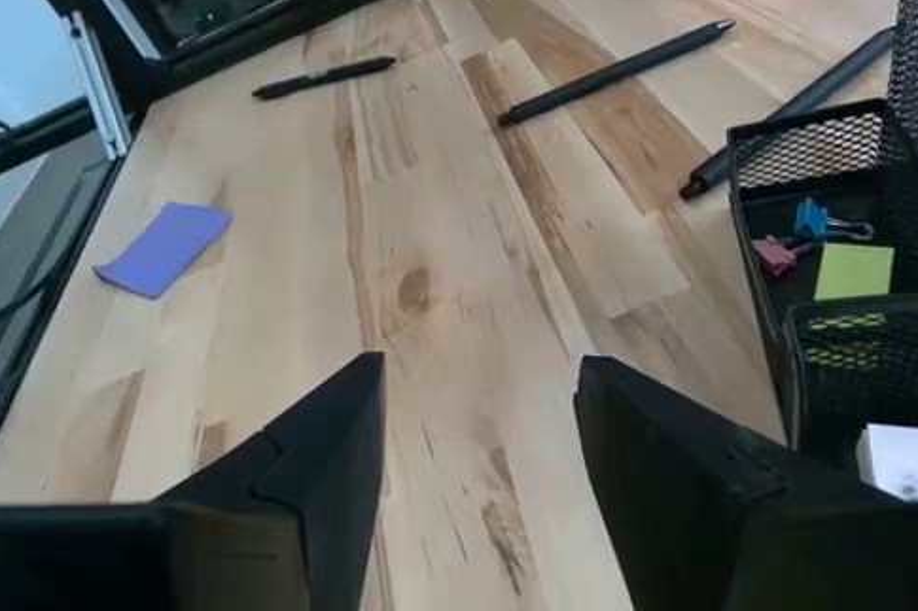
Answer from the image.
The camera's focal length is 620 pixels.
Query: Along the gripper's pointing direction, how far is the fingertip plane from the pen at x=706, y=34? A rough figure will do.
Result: About 28 cm.
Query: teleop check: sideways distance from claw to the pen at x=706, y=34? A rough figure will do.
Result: Approximately 15 cm right.
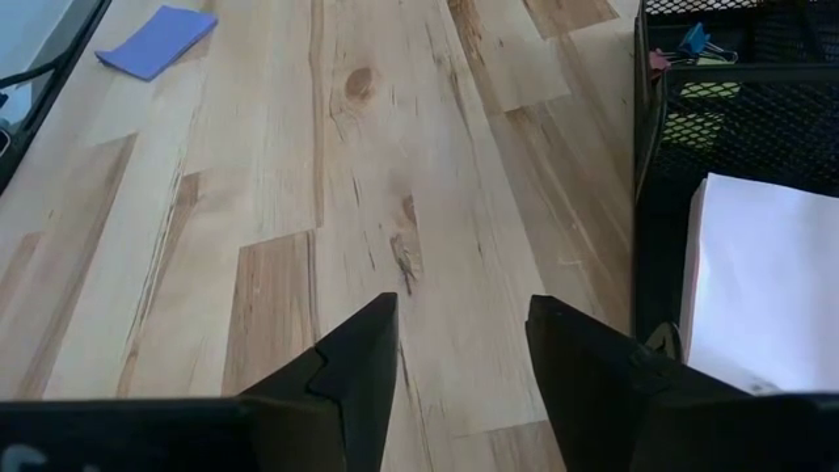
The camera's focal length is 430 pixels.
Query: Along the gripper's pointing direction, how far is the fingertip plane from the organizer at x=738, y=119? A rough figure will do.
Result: About 4 cm.
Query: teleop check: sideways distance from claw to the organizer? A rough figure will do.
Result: Approximately 9 cm right.
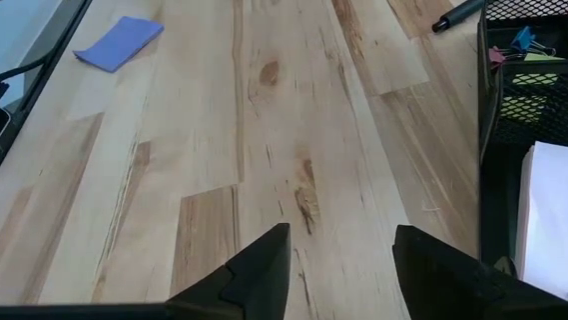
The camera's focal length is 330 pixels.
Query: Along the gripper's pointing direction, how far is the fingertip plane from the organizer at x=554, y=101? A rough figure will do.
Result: About 4 cm.
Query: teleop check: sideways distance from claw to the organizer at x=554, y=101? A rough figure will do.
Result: Approximately 9 cm right.
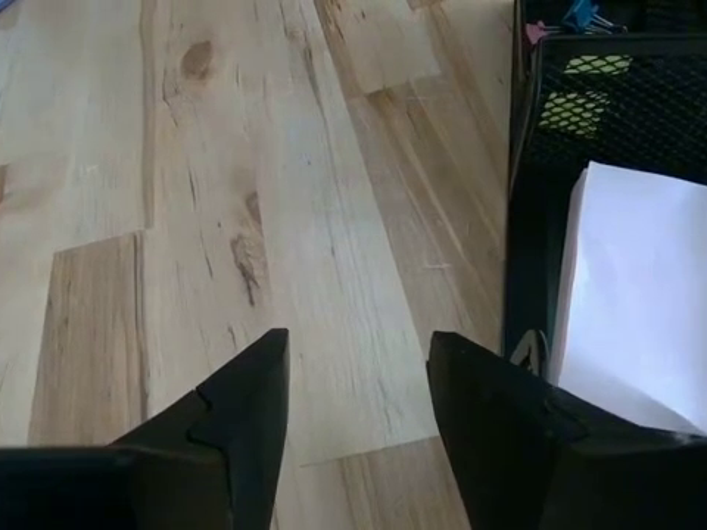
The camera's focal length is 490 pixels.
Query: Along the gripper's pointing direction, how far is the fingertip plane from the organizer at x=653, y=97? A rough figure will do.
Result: About 4 cm.
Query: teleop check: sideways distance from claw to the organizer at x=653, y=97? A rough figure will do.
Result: Approximately 8 cm right.
